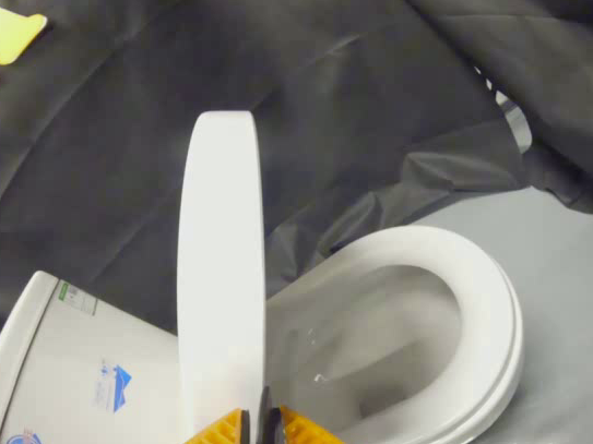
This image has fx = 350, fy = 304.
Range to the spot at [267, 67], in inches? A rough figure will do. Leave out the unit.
35
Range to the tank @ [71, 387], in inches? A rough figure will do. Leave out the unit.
13
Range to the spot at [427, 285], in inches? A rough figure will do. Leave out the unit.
18
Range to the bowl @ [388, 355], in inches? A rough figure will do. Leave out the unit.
20
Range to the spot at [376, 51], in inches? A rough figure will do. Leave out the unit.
33
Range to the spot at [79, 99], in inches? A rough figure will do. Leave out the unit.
28
